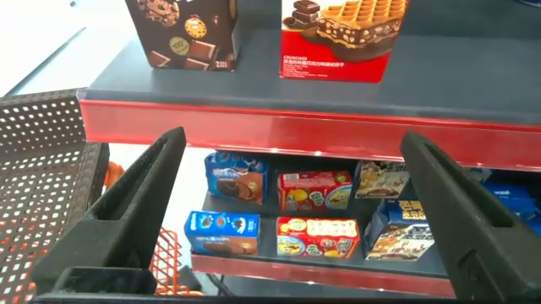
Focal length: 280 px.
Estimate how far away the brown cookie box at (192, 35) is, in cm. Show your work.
Actual size ≈ 8.7 cm
Endpoints: (139, 35), (232, 35)
Apparent size = 232 - 139 = 93 px
Depth = focal length × actual size / apparent size = 280 × 8.7 / 93 = 26.2 cm
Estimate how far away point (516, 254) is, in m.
0.069
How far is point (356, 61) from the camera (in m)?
0.239
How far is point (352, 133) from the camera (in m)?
0.244
